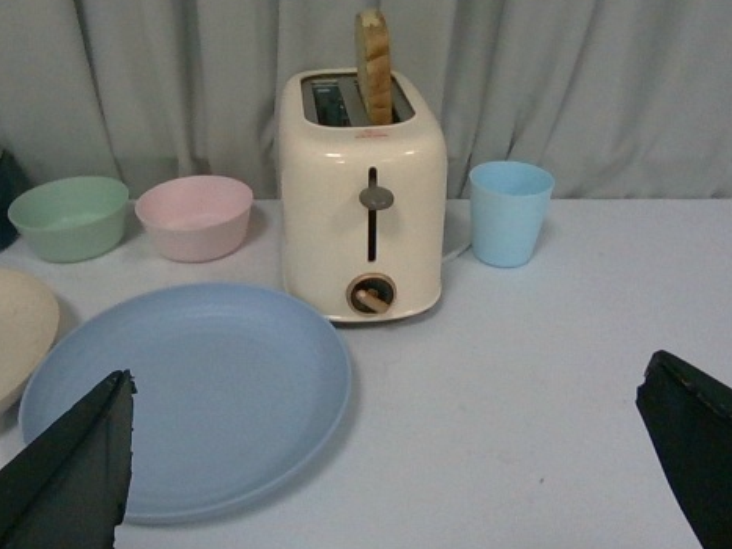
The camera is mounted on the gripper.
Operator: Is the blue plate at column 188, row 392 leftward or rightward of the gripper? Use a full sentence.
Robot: Horizontally, the blue plate at column 188, row 392 is offset from the gripper to the left.
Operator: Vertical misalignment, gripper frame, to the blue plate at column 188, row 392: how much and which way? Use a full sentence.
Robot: In the end effector frame, the vertical misalignment between the approach axis and the blue plate at column 188, row 392 is 25.8 cm down.
